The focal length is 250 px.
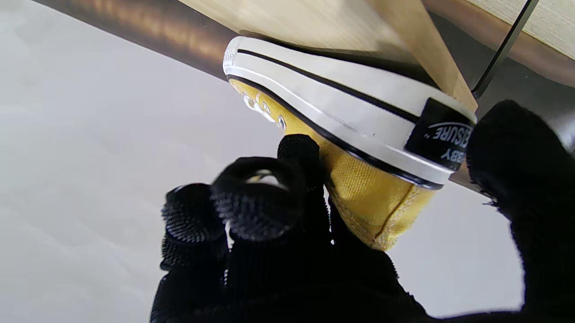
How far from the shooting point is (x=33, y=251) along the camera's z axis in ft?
1.166

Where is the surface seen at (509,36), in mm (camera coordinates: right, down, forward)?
(261, -149, 292)

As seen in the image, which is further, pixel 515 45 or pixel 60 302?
pixel 60 302

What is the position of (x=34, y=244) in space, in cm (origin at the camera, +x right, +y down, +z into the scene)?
(-38.0, 12.6, 35.3)

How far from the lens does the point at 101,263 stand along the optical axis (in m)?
0.364

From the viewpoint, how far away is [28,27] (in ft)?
0.944

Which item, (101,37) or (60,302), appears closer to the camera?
(101,37)

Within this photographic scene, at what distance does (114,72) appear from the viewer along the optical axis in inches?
11.93

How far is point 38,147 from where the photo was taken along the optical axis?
321mm

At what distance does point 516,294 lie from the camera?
1.242 feet

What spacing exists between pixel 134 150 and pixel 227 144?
0.124 m

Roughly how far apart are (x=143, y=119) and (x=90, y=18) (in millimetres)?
128

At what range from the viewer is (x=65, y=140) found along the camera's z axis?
32.0 cm

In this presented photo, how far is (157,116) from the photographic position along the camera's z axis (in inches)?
12.48

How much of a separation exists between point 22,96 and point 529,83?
2.166 ft

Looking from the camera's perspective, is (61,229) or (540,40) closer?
(540,40)

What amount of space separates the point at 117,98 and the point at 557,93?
0.581 m

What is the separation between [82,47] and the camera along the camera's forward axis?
0.968 ft

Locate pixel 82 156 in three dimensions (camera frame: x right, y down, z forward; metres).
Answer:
(-0.283, -0.003, 0.326)

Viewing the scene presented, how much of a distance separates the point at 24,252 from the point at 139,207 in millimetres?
194

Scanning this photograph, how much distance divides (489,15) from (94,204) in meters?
0.564
